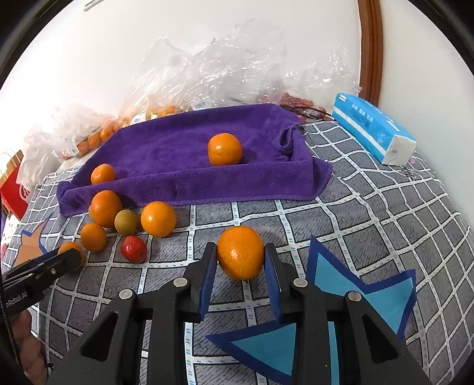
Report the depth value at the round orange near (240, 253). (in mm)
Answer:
102mm.
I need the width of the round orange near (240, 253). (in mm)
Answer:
28mm.
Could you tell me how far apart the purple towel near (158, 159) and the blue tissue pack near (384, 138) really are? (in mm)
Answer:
331mm.
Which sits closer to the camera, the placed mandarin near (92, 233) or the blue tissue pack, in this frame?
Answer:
The placed mandarin.
